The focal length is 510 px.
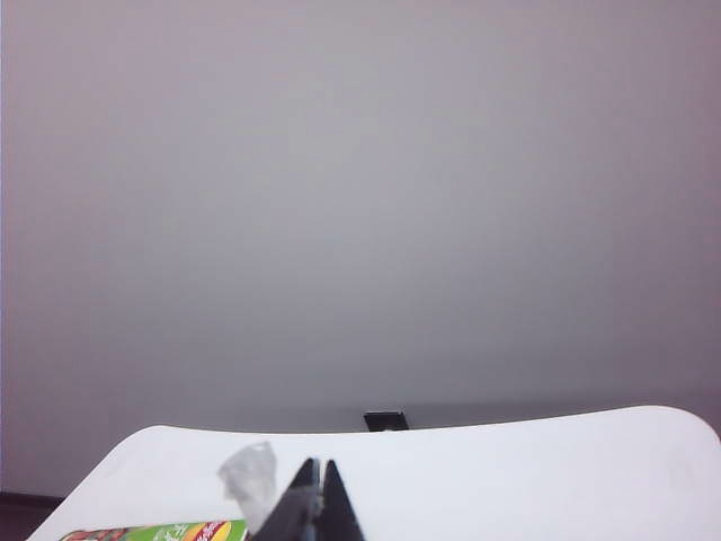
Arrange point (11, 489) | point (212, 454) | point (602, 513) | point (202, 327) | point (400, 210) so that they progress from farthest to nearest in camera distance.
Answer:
point (11, 489) > point (202, 327) > point (400, 210) > point (212, 454) > point (602, 513)

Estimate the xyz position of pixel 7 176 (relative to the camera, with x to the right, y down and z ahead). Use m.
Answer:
(-0.690, -0.177, 0.985)

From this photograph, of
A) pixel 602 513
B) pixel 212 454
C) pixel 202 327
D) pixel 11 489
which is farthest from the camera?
pixel 11 489

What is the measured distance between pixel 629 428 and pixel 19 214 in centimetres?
112.0

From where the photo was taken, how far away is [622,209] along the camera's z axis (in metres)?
0.708

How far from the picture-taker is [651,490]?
414mm

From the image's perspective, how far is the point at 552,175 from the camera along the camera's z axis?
2.347 ft

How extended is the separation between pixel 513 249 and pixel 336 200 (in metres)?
0.291

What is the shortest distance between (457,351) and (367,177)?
351mm

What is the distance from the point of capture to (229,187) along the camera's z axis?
0.882m

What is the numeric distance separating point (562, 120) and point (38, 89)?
0.842 m

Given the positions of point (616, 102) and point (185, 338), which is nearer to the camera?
point (616, 102)

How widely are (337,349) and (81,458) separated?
103.0cm

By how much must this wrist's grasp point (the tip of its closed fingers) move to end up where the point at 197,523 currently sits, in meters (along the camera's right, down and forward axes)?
(-0.136, 0.181, 0.345)

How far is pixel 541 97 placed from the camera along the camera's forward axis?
0.674 meters

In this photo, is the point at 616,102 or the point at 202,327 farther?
the point at 202,327

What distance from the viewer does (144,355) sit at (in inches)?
46.50

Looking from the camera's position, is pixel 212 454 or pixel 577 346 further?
pixel 577 346

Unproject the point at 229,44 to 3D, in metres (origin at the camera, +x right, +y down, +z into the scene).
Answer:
(-0.202, -0.329, 0.756)

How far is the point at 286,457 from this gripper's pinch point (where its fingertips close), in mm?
536

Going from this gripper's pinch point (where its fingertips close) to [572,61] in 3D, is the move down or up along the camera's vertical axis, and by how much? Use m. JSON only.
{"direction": "up", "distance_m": 0.296}

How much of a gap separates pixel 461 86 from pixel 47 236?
2.872ft

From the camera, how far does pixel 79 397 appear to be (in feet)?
4.426

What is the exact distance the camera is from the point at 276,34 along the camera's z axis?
0.732 metres

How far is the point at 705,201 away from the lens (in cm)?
67.0

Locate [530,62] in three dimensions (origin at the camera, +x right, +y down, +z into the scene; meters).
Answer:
(0.208, -0.263, 0.658)

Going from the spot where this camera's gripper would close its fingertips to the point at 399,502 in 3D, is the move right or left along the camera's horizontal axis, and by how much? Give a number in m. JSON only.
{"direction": "right", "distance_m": 0.039}
